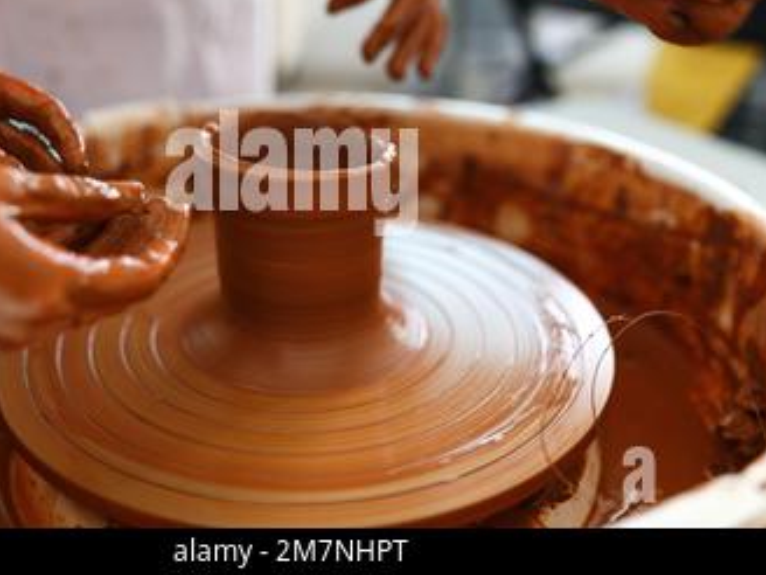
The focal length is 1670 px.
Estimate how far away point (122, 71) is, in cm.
116.3
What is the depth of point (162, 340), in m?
0.836
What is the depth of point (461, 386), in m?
0.805
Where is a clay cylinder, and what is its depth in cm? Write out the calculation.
Position in the image: (300, 227)
Endpoints: (297, 120), (304, 333)
Size in pixels = √((304 - 297)² + (333 - 120)²) = 213 px
Actual size ≈ 10.3 cm
Distance from the camera = focal length · actual size / size in pixels = 1670 · 10.3 / 213 = 80.8 cm
